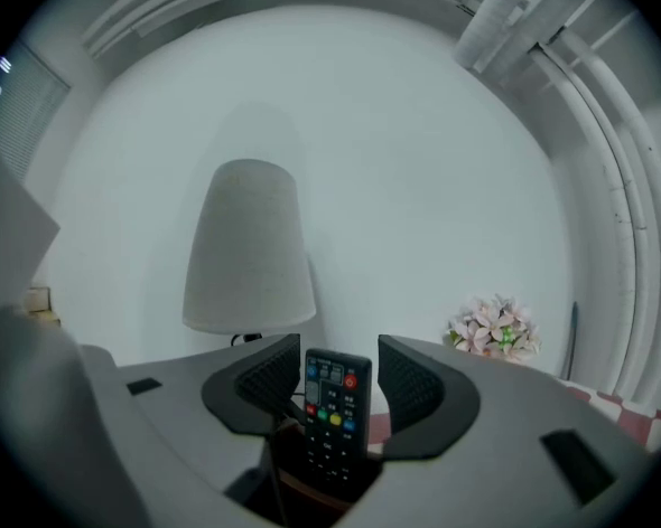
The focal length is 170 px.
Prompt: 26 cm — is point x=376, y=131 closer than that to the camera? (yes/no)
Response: no

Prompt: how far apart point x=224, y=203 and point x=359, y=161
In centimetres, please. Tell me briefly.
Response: The distance is about 28.7 cm.

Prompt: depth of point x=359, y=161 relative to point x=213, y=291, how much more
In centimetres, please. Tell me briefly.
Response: It's 18.8 cm farther away.

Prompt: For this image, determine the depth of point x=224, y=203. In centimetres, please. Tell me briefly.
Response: Maybe 14.7 cm.

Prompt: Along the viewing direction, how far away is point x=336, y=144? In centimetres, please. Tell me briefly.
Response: 32.0 cm or so.

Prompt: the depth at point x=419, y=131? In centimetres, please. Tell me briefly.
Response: Estimated at 33.1 cm.

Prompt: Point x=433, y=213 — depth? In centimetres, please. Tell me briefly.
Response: That's 32.3 cm.

